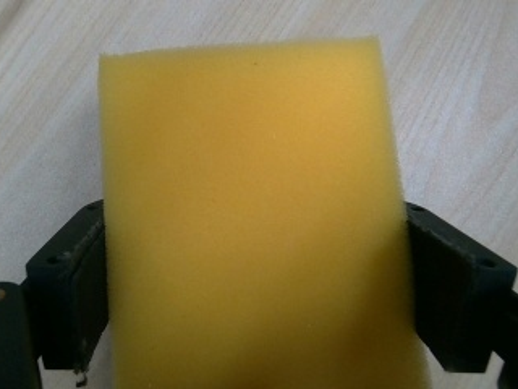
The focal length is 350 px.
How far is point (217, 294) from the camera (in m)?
0.071
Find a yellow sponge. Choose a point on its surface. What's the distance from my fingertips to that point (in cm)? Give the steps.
Where the fingertips would meet: at (248, 218), depth ≈ 11.4 cm
Yellow sponge: at (259, 294), depth ≈ 7.1 cm
Forward = object depth - fingertip depth = 7.1 - 11.4 = -4.3 cm
Right of the fingertips ≈ -0.1 cm
Down from the fingertips ≈ 1.3 cm
Total distance = sqrt(forward^2 + right^2 + down^2) = sqrt((-4.3)^2 + (-0.1)^2 + 1.3^2) = 4.5 cm
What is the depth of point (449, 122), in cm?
11.6
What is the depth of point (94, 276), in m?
0.071
